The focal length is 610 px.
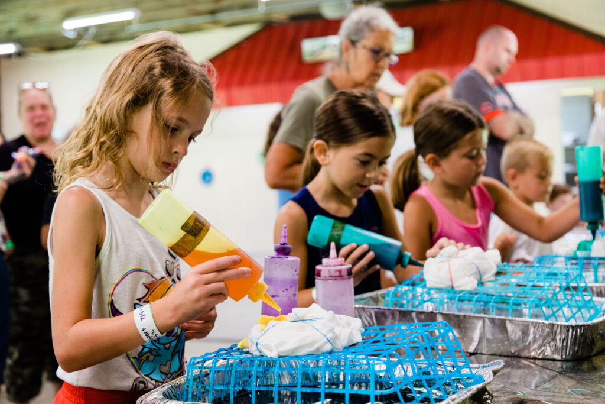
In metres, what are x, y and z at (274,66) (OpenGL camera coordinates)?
(-0.41, 1.96, -8.89)

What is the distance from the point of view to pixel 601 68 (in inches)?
267

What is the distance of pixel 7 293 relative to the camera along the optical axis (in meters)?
2.92

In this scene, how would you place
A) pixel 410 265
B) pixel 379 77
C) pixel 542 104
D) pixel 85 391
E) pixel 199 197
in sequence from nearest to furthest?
pixel 85 391 → pixel 410 265 → pixel 379 77 → pixel 542 104 → pixel 199 197

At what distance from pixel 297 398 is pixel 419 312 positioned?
20.6 inches

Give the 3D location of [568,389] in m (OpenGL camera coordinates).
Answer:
(0.43, -0.30, -0.98)

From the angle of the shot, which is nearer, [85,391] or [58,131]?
[85,391]

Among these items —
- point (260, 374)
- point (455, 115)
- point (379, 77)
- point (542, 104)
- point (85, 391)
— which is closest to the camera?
point (260, 374)

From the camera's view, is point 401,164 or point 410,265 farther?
point 401,164

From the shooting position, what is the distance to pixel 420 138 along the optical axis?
215 cm

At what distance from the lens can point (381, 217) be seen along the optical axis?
1890 millimetres

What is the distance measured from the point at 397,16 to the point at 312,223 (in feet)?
24.6

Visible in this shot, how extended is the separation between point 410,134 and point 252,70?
638cm

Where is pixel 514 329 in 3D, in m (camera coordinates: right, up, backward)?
(0.41, -0.24, -1.18)

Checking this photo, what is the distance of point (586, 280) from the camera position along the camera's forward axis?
164 centimetres

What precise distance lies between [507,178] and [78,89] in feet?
29.6

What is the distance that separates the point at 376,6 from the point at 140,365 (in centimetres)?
198

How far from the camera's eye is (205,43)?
9922mm

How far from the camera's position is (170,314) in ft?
2.83

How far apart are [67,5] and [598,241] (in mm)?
9167

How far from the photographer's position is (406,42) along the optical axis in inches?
315

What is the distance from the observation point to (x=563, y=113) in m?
7.23

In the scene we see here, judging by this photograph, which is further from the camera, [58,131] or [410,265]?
[58,131]
